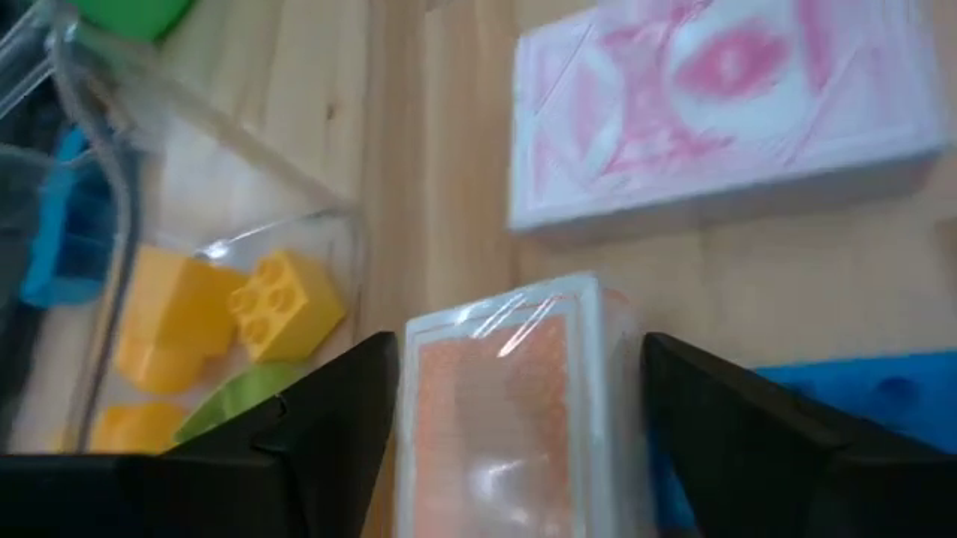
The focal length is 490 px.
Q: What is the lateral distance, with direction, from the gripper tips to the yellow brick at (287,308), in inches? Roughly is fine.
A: Left 3 in.
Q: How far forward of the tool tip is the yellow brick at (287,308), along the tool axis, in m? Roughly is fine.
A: Approx. 0.06 m.
